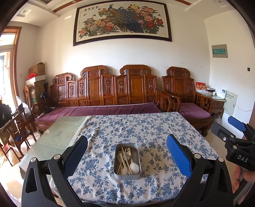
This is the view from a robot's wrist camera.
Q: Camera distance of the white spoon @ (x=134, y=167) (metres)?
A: 0.403 m.
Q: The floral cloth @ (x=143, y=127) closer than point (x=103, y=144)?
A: No.
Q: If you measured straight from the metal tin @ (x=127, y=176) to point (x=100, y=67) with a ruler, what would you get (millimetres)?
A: 1597 mm.
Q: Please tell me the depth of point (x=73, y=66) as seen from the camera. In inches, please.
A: 59.6 in.
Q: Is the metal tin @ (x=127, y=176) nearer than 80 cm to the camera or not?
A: Yes.
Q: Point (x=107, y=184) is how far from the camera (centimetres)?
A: 33.4 cm.
